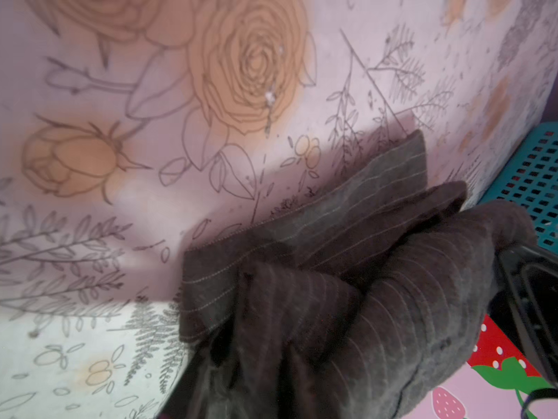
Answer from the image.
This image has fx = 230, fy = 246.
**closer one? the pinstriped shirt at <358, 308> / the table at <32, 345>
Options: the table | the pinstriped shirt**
the table

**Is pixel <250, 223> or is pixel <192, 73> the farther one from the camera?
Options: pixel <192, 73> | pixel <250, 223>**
pixel <250, 223>

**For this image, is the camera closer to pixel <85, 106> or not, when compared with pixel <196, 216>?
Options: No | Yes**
Yes

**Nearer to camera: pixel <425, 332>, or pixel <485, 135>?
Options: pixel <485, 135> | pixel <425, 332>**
pixel <425, 332>

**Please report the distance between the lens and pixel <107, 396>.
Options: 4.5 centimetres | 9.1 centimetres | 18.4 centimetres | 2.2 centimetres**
9.1 centimetres

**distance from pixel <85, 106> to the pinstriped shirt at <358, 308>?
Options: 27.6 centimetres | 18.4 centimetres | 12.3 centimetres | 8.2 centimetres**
12.3 centimetres

